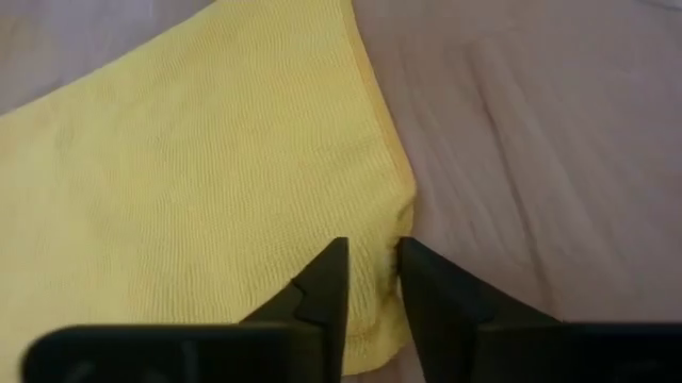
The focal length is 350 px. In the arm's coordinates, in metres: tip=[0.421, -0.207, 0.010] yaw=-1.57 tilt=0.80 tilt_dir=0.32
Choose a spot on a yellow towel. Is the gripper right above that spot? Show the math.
Yellow towel: at (211, 157)
Spot straight below the gripper: (384, 262)
Gap right in the image ≈ -0.085 m
Gap up in the image ≈ 0.058 m
Image right, in the arm's axes = (cos(yaw), sin(yaw)) = (cos(-1.57), sin(-1.57)) = (0.001, -1.000)
Image up, in the arm's axes = (-sin(yaw), cos(yaw)) = (1.000, 0.001)
Move = gap right × image right + gap up × image up = -0.085 × (0.001, -1.000) + 0.058 × (1.000, 0.001) = (0.058, 0.085) m
Target = tip + move = (0.421, -0.207) + (0.058, 0.085) = (0.479, -0.122) m
Length of the move = √(0.058² + 0.085²) = 0.103 m
Lined up (within 0.02 m)? 0.103 ≥ 0.02, so no
